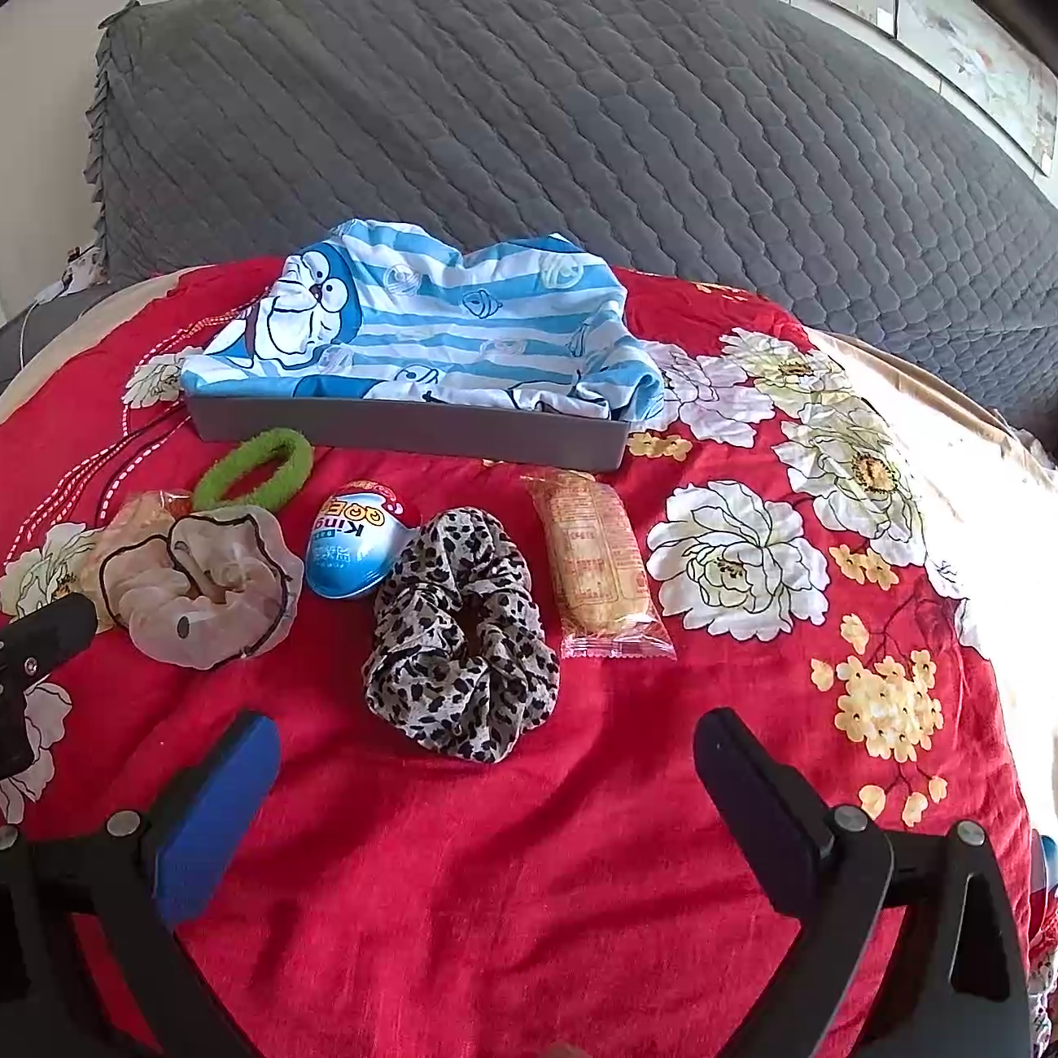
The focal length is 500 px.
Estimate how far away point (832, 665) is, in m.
0.200
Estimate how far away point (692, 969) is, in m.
0.127
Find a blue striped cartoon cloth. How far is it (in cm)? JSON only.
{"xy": [379, 310], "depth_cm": 42.7}
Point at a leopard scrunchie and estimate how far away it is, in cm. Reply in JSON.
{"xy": [461, 692], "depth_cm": 16.9}
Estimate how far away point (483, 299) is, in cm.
40.5
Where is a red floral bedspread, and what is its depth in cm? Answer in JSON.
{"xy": [406, 902], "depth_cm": 14.8}
